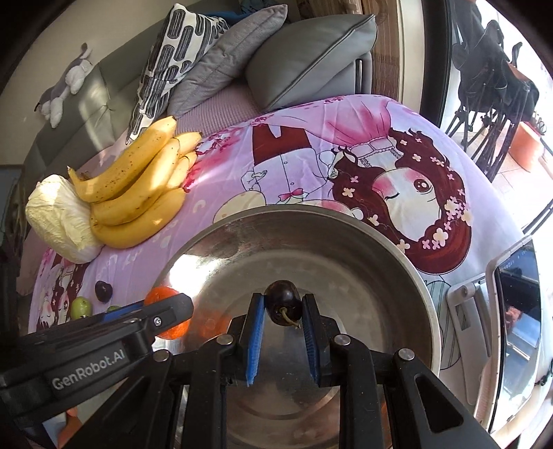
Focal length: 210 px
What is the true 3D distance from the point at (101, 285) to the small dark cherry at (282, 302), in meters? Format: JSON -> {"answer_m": 0.258}
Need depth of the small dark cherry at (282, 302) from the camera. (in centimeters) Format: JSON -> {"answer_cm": 11.5}
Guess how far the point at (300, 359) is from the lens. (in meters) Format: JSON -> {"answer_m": 0.145}
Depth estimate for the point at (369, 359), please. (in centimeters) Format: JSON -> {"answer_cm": 6.4}
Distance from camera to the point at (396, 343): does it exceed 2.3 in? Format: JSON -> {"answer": true}
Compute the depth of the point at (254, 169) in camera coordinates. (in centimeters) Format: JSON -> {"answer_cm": 26.0}
